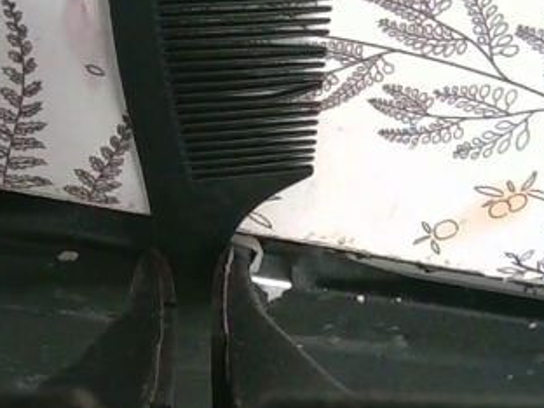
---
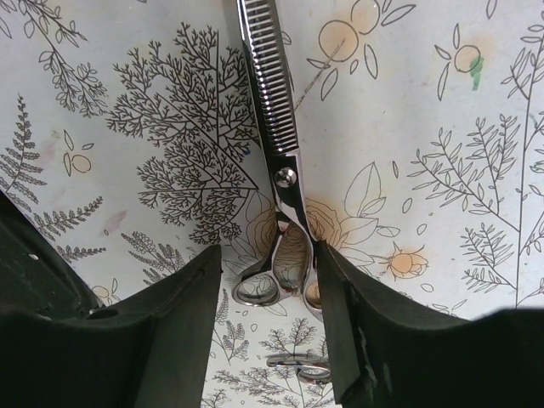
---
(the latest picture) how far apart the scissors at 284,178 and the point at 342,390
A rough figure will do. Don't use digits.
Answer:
Seven centimetres.
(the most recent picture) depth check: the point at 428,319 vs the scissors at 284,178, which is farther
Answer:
The scissors at 284,178.
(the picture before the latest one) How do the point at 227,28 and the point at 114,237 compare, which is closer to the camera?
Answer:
The point at 227,28.
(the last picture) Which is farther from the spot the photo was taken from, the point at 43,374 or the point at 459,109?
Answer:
The point at 459,109.
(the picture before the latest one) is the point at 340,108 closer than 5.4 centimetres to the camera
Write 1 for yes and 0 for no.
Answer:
0
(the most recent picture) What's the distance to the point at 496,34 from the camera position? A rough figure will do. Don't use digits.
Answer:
Ten centimetres.
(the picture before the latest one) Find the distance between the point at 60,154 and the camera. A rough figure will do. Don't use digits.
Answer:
Twelve centimetres.
